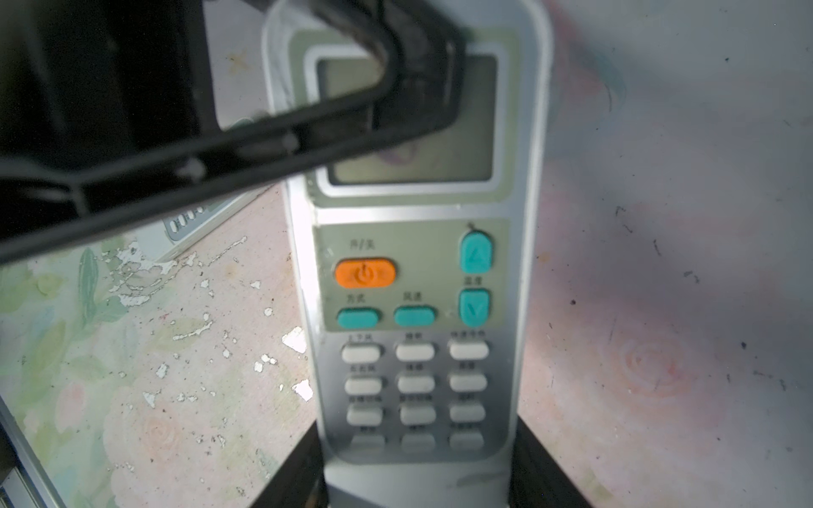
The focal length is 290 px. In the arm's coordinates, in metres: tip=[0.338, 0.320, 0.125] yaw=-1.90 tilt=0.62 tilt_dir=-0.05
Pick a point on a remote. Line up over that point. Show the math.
Remote: pixel (413, 308)
Spot straight below the gripper: (410, 430)
Error right in the picture ≈ 0.007 m
Error up in the picture ≈ 0.037 m
Picture right, in the arm's axes = (cos(yaw), sin(yaw)) = (cos(-1.90), sin(-1.90)) = (-0.323, -0.946)
Picture up, in the arm's axes = (-sin(yaw), cos(yaw)) = (0.946, -0.323)
Move = error right × picture right + error up × picture up = 0.007 × (-0.323, -0.946) + 0.037 × (0.946, -0.323) = (0.033, -0.019) m
Goal = tip + move = (0.338, 0.320) + (0.033, -0.019) = (0.371, 0.301) m
Length of the move = √(0.033² + (-0.019)²) = 0.038 m
Lined up before moving (within 0.02 m)? 0.038 ≥ 0.02, so no
